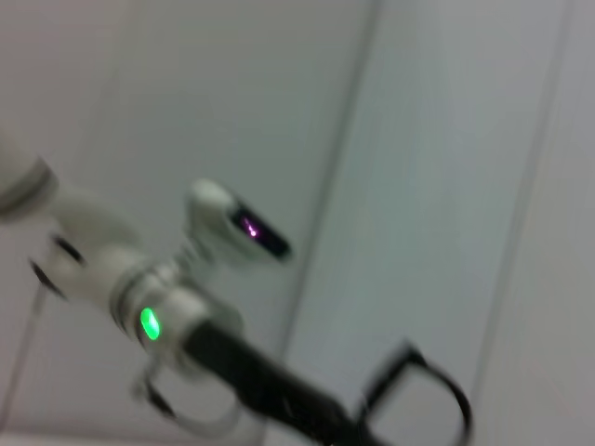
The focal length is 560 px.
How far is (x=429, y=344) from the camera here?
1.966ft

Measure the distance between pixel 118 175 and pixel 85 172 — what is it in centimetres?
4.1

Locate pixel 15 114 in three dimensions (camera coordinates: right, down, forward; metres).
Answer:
(-0.353, -0.134, 0.696)

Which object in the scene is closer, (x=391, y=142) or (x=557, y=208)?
(x=557, y=208)

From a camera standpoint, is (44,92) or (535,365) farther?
(44,92)

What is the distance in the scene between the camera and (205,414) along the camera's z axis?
83.5cm

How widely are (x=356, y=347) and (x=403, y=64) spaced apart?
36.0 centimetres

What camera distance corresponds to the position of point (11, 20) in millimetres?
677

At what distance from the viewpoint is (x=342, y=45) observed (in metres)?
0.828

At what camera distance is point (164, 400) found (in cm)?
80.3

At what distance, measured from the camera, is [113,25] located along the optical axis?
0.720 metres

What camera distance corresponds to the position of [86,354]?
75.4cm

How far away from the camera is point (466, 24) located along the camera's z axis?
64.3 centimetres

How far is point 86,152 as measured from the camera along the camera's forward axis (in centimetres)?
72.9

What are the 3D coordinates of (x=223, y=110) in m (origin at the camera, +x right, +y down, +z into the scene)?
(-0.112, -0.160, 0.785)

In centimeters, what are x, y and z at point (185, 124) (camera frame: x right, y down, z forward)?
(-16.2, -13.7, 77.0)

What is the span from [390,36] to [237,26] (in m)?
0.207

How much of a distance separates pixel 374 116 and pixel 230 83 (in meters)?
0.205

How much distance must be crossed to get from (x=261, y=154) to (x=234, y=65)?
12.8 centimetres

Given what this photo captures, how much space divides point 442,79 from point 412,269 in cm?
22.3

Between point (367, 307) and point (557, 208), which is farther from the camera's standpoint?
point (367, 307)
